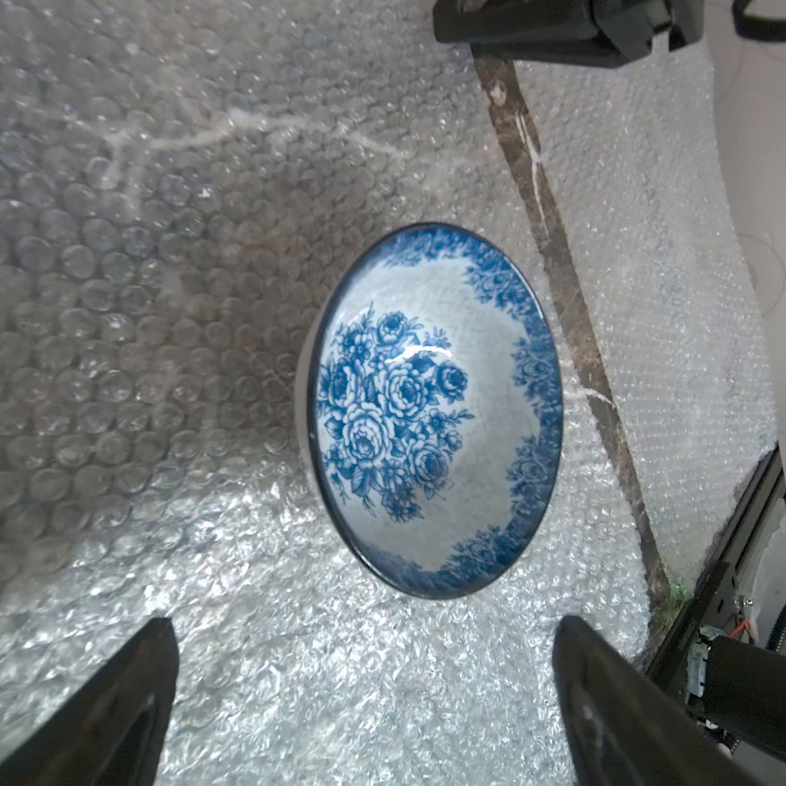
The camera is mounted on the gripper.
To move the bubble wrap at (65,203) to the centre of the picture, should it be slid left or right? right
When the bubble wrap at (65,203) is dragged toward the photo's centre, which side of it trails, right or left? left
